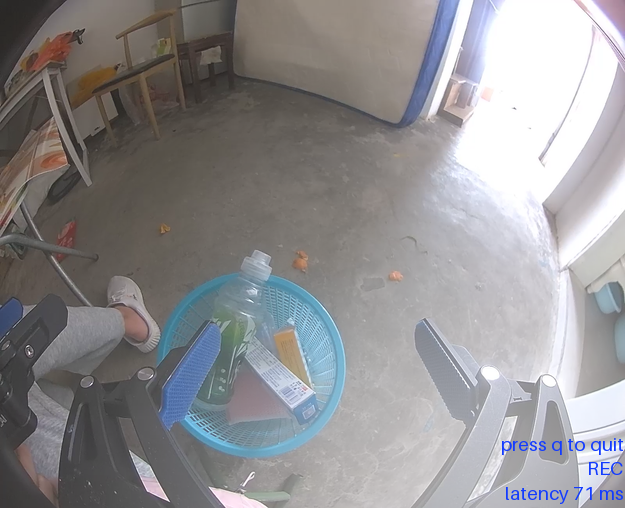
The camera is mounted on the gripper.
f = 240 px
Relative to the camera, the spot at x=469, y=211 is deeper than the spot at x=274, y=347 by 46 cm.
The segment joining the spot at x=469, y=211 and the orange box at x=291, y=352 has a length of 83 cm.
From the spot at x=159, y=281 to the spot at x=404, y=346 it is 64 cm.
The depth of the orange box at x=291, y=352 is 32 cm.
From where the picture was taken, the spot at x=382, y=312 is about 55 cm away.
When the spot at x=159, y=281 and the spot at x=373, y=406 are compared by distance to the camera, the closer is the spot at x=373, y=406.
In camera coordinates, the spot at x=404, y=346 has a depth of 51 cm.
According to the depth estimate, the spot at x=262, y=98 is 118 cm from the camera.
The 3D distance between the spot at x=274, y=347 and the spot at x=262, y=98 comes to 140 cm.
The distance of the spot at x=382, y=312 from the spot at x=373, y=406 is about 23 cm.
